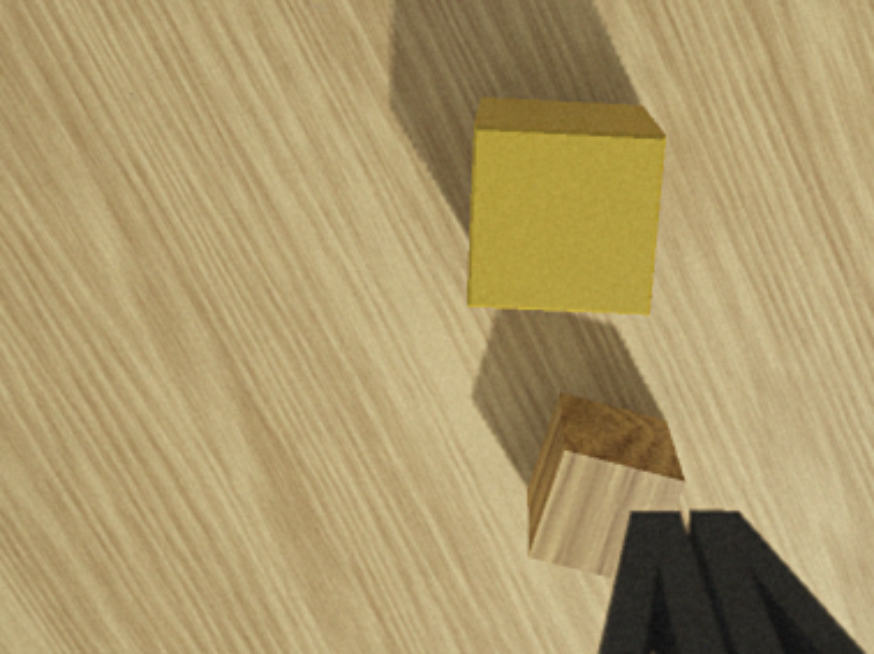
The TCP reaches the block at (565, 206) after a tool-frame translation of 0.6 cm to the left, 0.1 cm up and 9.2 cm forward.
Measured from the fingertips, the block at (597, 481) is 11.4 cm away.
